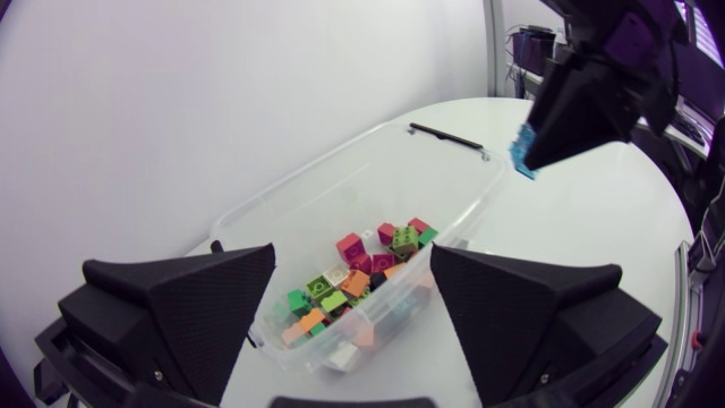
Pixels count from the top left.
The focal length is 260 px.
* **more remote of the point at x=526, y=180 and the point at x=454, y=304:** the point at x=526, y=180
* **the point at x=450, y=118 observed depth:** 721 mm
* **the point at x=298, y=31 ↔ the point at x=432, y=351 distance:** 644 mm
